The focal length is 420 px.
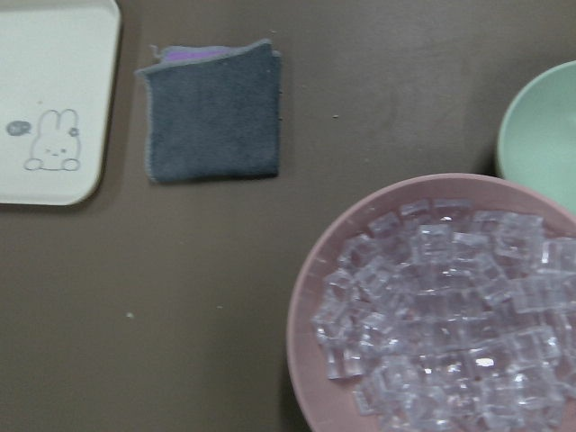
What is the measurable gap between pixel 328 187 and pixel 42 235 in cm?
28.0

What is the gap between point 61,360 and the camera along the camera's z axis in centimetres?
38.1

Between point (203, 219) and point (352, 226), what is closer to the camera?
point (352, 226)

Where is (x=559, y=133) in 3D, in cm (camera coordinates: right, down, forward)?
(22.0, -6.6, 33.8)

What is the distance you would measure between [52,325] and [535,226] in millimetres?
409

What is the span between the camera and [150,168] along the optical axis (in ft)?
1.249

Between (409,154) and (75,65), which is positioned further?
(75,65)

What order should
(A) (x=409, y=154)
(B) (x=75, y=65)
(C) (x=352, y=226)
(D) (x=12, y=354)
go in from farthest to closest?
(B) (x=75, y=65) > (D) (x=12, y=354) > (A) (x=409, y=154) > (C) (x=352, y=226)

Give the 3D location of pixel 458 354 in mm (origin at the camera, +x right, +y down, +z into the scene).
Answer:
(115, 95, 283)

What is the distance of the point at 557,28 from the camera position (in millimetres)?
357

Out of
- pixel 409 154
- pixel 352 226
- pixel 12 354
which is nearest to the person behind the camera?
pixel 352 226

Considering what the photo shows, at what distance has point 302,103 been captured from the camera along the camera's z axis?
1.256 ft

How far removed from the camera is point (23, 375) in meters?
0.384

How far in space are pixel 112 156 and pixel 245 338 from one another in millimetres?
216

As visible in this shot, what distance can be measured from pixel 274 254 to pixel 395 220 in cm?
11.8

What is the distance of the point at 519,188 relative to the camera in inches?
9.83

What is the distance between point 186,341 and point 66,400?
12.5cm

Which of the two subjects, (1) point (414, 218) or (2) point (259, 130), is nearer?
(1) point (414, 218)

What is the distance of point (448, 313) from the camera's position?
28.7 centimetres

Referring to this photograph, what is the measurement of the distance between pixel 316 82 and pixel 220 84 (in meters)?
0.090

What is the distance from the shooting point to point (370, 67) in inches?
14.88

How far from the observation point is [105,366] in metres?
0.374

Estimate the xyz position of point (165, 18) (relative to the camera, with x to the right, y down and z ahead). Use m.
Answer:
(-0.125, -0.198, 0.418)
